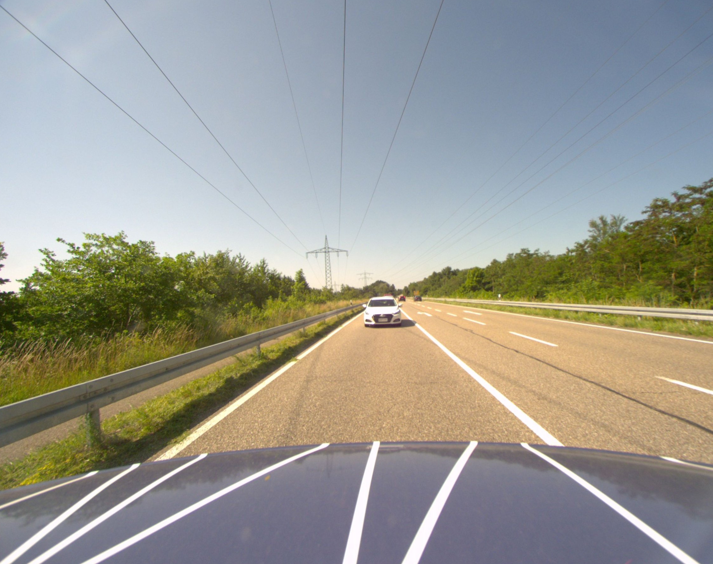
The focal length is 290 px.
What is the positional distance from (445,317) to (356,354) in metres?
12.2

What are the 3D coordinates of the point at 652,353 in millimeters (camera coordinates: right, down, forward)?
(7282, 1756, 6438)

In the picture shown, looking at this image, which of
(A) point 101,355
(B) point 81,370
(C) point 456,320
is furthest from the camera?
(C) point 456,320

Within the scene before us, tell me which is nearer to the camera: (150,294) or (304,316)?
(150,294)

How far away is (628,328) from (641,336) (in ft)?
4.60

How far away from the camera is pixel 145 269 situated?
34.3 ft

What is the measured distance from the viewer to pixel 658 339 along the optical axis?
26.5 ft

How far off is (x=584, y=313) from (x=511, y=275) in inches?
1030

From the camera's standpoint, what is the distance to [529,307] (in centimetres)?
1835

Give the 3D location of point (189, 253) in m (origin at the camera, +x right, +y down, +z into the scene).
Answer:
(-6.67, -1.10, 12.27)

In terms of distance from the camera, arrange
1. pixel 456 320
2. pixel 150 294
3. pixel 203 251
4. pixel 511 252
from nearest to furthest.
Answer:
pixel 150 294
pixel 456 320
pixel 203 251
pixel 511 252

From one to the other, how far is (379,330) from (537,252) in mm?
35482

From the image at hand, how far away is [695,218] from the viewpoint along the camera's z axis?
621 inches

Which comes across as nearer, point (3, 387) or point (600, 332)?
point (3, 387)

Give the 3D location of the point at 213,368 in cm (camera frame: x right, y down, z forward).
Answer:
(-246, 152, 513)

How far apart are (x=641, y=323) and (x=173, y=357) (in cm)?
1594

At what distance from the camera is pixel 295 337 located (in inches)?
422

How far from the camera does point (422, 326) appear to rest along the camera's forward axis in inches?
551

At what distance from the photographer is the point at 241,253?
36103mm

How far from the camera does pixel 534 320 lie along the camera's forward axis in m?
14.6

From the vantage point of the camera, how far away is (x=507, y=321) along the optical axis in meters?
14.9

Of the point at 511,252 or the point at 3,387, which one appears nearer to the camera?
the point at 3,387

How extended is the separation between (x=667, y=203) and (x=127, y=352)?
29289mm
